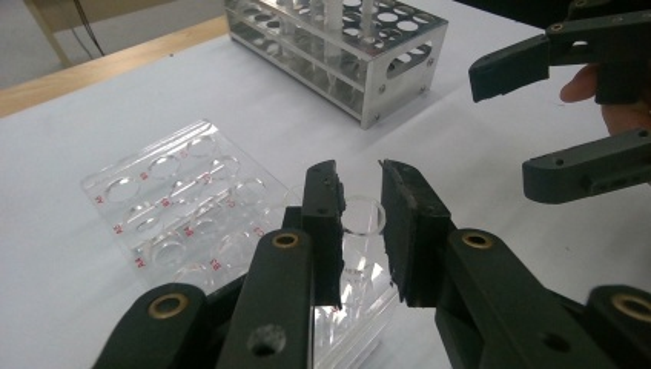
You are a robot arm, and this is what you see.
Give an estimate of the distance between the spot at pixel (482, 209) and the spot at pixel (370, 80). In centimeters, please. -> The distance is about 13.5 centimeters.
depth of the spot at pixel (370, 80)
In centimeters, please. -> Roughly 27.5 centimeters.
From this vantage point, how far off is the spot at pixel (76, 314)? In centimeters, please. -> Depth: 20.0 centimeters.
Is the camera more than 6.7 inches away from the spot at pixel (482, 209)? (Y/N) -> Y
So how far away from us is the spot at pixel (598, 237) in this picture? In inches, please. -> 9.2 inches from the camera.
